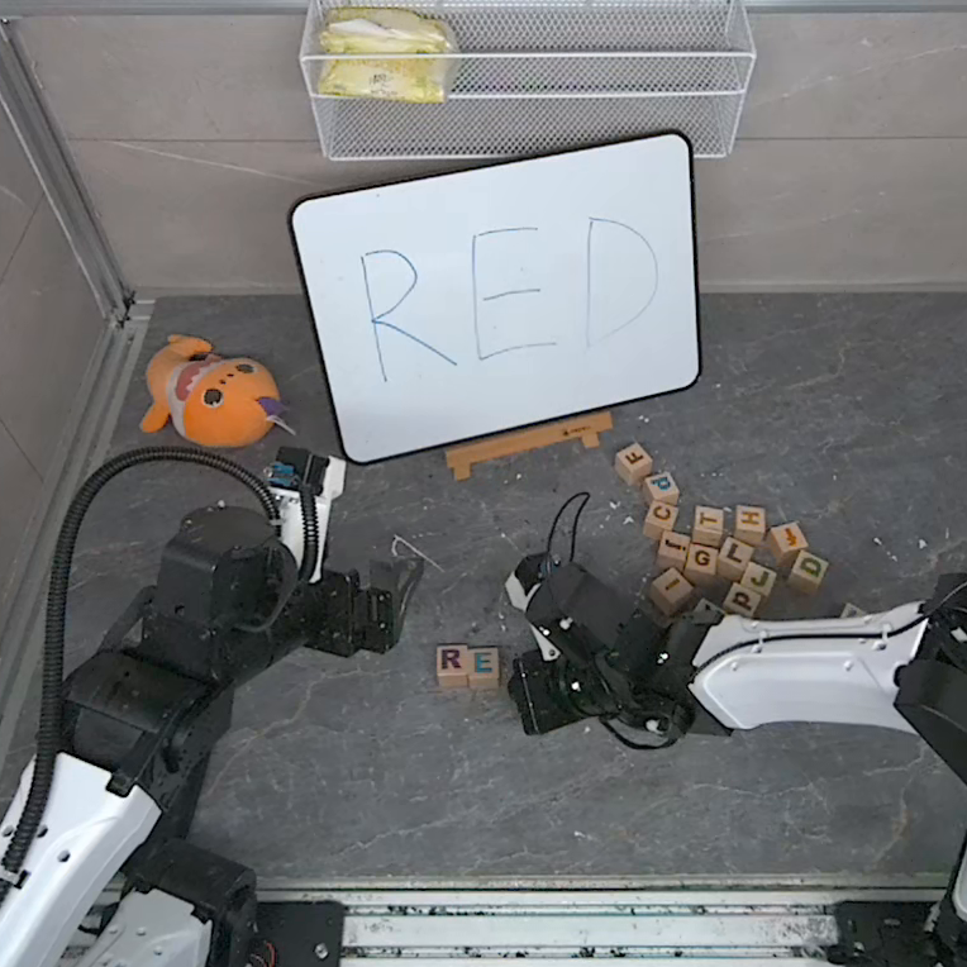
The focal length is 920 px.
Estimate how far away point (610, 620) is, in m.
0.707
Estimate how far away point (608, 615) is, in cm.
70.7
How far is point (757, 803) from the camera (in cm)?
83.1
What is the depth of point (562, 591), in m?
0.718
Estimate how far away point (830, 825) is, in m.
0.819
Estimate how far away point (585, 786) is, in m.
0.838
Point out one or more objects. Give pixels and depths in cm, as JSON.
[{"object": "wooden block purple R", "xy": [457, 663], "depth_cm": 88.4}, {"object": "white dry-erase board", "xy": [466, 304], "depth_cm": 95.3}, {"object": "wooden easel stand", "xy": [590, 430], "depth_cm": 104.0}, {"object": "orange plush toy", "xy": [220, 401], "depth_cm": 101.3}]
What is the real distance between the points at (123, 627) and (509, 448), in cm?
51.8
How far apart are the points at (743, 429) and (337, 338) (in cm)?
49.3
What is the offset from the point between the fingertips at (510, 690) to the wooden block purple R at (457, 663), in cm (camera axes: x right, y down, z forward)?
-5.1, -2.7, -0.3
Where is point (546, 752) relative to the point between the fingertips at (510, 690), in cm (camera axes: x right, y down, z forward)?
3.3, 4.7, -3.0
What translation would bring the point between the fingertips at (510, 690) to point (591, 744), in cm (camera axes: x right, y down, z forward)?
7.6, 4.2, -2.5
